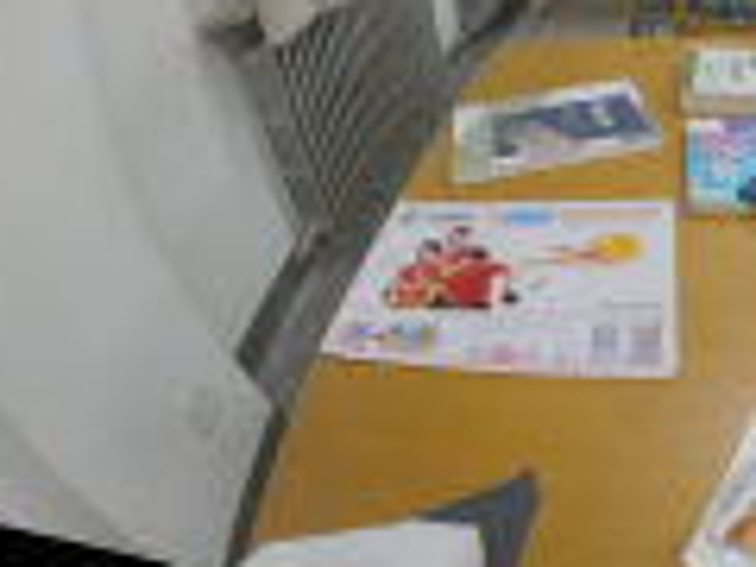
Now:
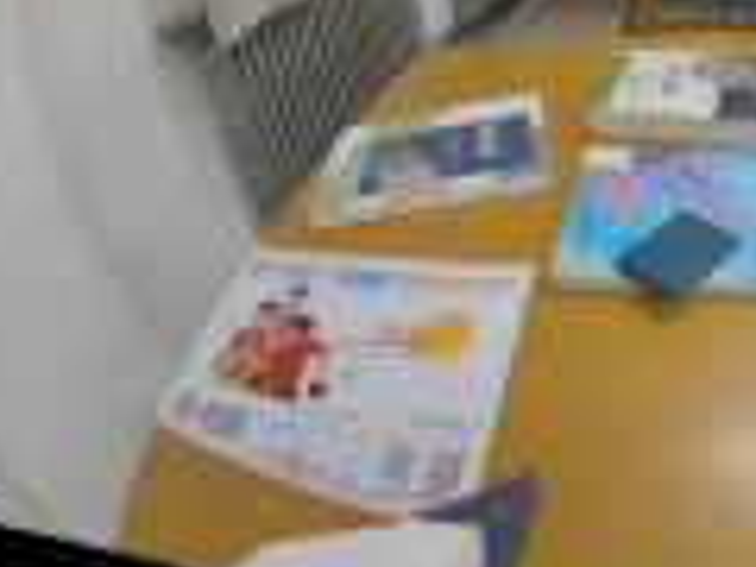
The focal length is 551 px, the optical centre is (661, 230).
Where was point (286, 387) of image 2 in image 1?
[476, 300]
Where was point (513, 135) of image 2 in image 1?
[620, 110]
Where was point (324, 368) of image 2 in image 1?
[511, 282]
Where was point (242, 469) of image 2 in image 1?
[443, 370]
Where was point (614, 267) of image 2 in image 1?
[737, 196]
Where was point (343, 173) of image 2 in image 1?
[473, 140]
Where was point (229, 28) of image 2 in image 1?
[280, 29]
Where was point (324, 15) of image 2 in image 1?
[355, 22]
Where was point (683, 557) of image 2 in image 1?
out of view
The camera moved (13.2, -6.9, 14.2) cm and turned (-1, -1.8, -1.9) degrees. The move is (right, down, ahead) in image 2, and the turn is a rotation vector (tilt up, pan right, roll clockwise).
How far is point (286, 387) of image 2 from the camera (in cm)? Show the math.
Match in image 1: (476, 300)
Lens distortion: too large to triangulate
Depth ≈ 33.2 cm
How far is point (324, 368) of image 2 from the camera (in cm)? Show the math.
Match in image 1: (511, 282)
Lens distortion: too large to triangulate
Depth ≈ 34.9 cm
